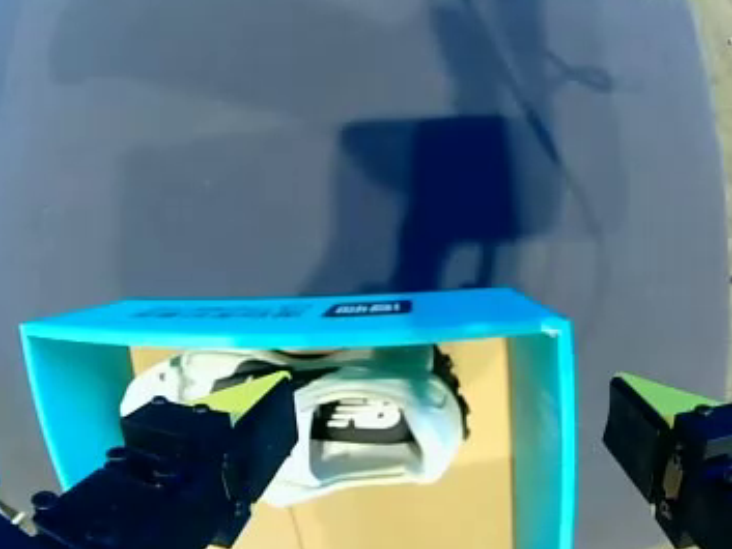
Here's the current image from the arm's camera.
Operator: Identify whichever of point (509, 291) and point (726, 65) lies farther from the camera. Answer in a sentence.
Robot: Point (726, 65) lies farther out.
Operator: what depth is point (650, 286) at
Roughly is fine. Tell me briefly.
Robot: Estimated at 333mm.
Operator: I'd like to know which is nearer the camera: point (457, 413) or point (307, 299). Answer in a sentence.
Robot: Point (457, 413) is nearer.
